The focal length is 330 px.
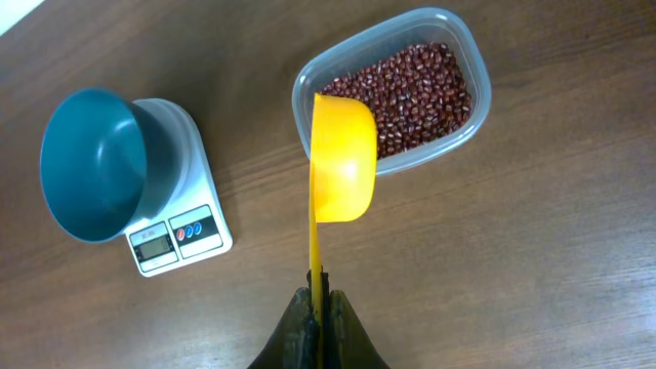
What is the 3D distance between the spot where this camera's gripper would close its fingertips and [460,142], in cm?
21.1

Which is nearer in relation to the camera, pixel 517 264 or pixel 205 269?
pixel 517 264

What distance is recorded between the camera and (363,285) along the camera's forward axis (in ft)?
1.19

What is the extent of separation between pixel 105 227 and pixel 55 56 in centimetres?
34.5

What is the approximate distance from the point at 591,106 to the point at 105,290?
0.65m

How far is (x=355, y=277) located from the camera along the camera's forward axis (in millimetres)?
364

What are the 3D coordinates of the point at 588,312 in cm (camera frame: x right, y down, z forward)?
(23.3, 11.4, 29.1)

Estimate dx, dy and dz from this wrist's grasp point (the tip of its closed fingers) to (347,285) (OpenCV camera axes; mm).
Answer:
(26, 78, 273)

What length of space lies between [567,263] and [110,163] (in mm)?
529

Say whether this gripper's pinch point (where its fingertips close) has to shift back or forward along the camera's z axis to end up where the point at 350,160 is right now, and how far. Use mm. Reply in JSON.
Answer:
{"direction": "forward", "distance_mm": 32}

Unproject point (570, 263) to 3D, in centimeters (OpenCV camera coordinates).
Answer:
(22.1, 7.2, 29.6)

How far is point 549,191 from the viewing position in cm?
30.2

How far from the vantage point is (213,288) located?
429 millimetres

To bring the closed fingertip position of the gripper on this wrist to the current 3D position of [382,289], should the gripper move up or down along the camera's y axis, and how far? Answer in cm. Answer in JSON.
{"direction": "down", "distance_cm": 7.8}

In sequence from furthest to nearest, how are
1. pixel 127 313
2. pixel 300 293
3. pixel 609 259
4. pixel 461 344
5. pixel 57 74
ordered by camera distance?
pixel 57 74
pixel 127 313
pixel 461 344
pixel 609 259
pixel 300 293

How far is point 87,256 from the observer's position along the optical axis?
510mm

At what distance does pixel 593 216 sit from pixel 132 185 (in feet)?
1.66

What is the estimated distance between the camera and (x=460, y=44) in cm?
26.9

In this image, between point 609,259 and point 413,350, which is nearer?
point 609,259

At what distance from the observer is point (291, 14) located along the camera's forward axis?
0.39 m

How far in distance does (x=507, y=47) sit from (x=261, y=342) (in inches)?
16.53

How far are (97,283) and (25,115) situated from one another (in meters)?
0.32

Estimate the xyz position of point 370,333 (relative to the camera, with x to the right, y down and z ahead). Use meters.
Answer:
(0.049, 0.162, 0.358)

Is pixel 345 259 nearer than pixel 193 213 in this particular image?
Yes

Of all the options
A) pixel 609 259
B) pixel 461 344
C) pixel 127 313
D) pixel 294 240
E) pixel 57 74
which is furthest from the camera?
pixel 57 74

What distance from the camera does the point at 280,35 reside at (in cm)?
39.7

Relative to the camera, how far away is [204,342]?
434mm
